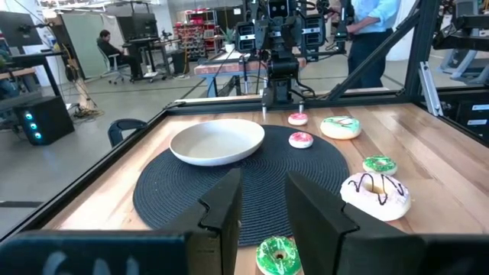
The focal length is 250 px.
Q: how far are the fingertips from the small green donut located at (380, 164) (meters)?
0.358 meters.
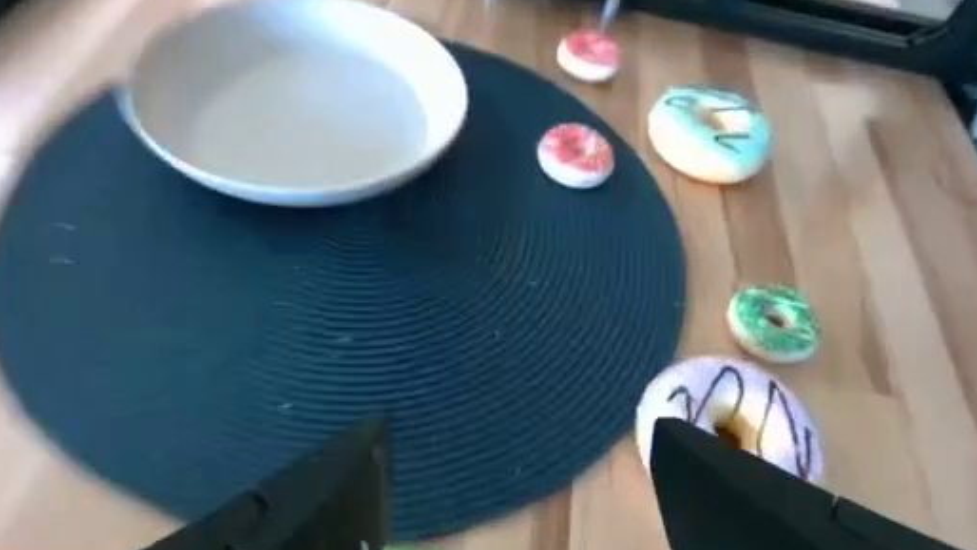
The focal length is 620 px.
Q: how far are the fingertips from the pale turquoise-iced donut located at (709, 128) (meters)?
0.375 meters.
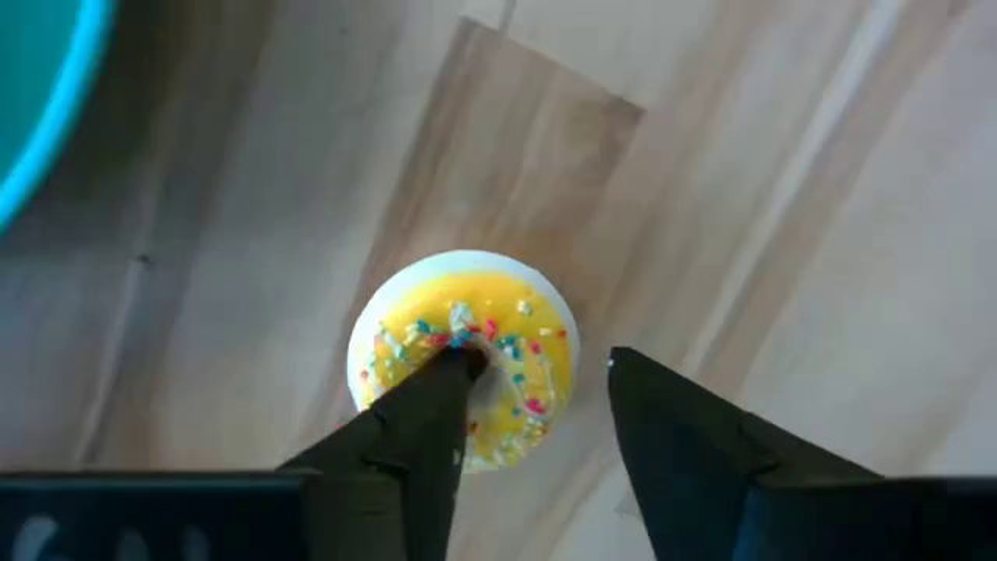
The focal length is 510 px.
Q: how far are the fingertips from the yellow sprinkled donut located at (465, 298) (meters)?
0.027 meters.
